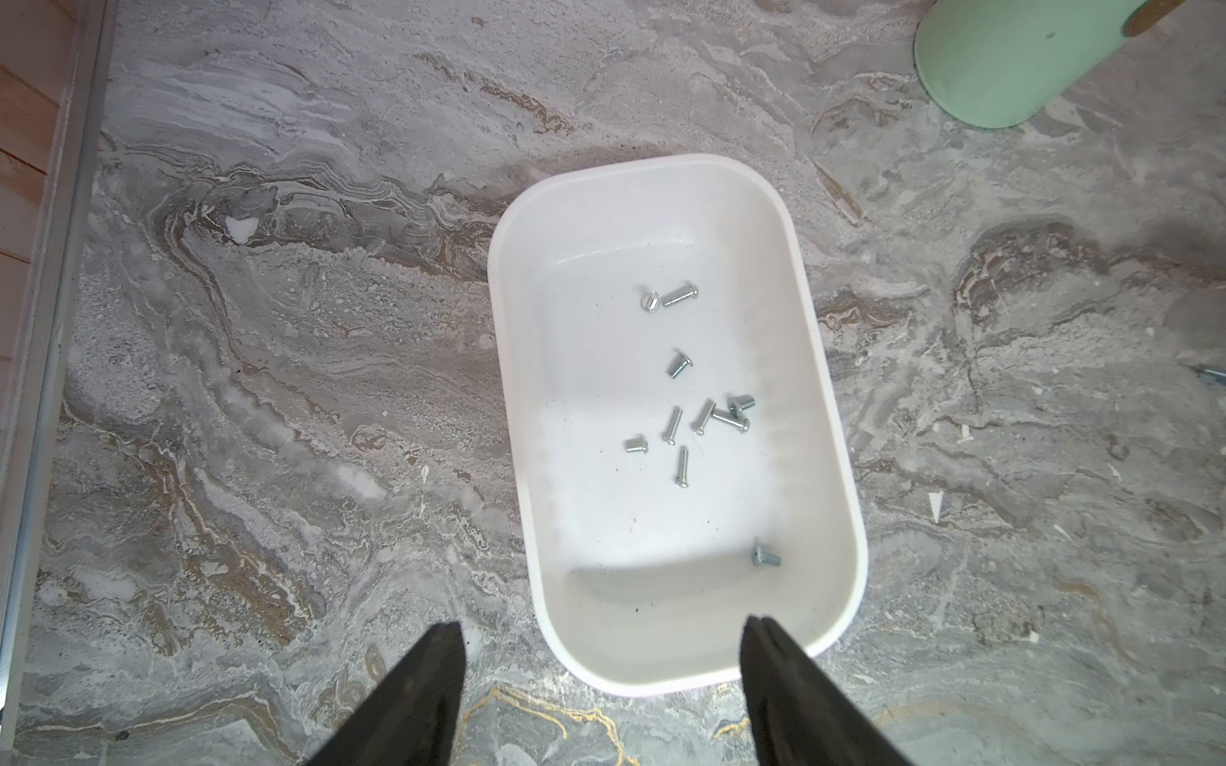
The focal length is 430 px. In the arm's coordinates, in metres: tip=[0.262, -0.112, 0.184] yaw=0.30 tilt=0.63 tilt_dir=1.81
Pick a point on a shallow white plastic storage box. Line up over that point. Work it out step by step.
Shallow white plastic storage box: pixel (515, 371)
Where the gripper would land: (592, 525)
Offset right in the picture ≈ -0.038 m
Offset up in the picture ≈ 0.077 m
Picture right, in the arm's axes = (cos(yaw), sin(yaw)) = (cos(0.30), sin(0.30)) = (0.955, 0.296)
Picture up, in the arm's axes = (-sin(yaw), cos(yaw)) = (-0.296, 0.955)
Move = offset right × picture right + offset up × picture up = -0.038 × (0.955, 0.296) + 0.077 × (-0.296, 0.955) = (-0.059, 0.062) m
New position = tip + move = (0.262, -0.112) + (-0.059, 0.062) = (0.203, -0.050) m
Length of the move = √((-0.059)² + 0.062²) = 0.086 m
Lined up before moving (within 0.02 m)? 0.086 ≥ 0.02, so no
